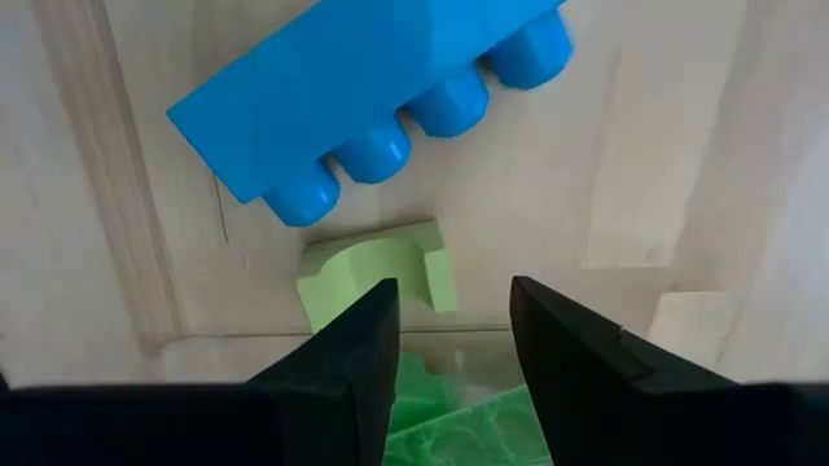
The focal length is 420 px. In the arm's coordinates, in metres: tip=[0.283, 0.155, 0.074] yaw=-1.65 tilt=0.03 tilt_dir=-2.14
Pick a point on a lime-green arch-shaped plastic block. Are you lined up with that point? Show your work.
Lime-green arch-shaped plastic block: pixel (402, 253)
Going straight down, the gripper lands at: (434, 205)
Error right in the image ~ -0.015 m
Error up in the image ~ -0.017 m
Image right, in the arm's axes = (cos(yaw), sin(yaw)) = (cos(-1.65), sin(-1.65)) = (-0.079, -0.997)
Image up, in the arm's axes = (-sin(yaw), cos(yaw)) = (0.997, -0.079)
Move = error right * image right + error up * image up = -0.015 * (-0.079, -0.997) + (-0.017) * (0.997, -0.079) = (-0.016, 0.016) m
Goal = tip + move = (0.283, 0.155) + (-0.016, 0.016) = (0.267, 0.171) m
Length of the move = sqrt((-0.016)**2 + 0.016**2) = 0.023 m
Lined up (within 0.02 m)? 0.023 >= 0.02, so no
